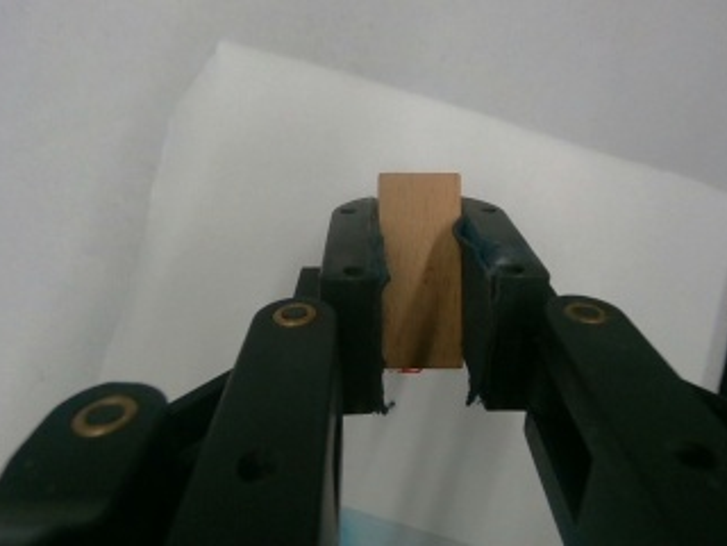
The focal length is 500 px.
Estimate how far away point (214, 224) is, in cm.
13.2
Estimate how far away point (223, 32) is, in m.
0.14
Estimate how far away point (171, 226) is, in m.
0.13
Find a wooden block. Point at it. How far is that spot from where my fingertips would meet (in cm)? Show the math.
Where the fingertips would meet: pixel (410, 251), depth ~ 10.8 cm
Wooden block: pixel (419, 199), depth ~ 10.1 cm
Forward = object depth - fingertip depth = 10.1 - 10.8 = -0.7 cm
Right of the fingertips ~ 0.1 cm
Down from the fingertips ~ -1.0 cm
Straight-line distance = sqrt(forward**2 + right**2 + down**2) = sqrt((-0.7)**2 + 0.1**2 + (-1.0)**2) = 1.2 cm
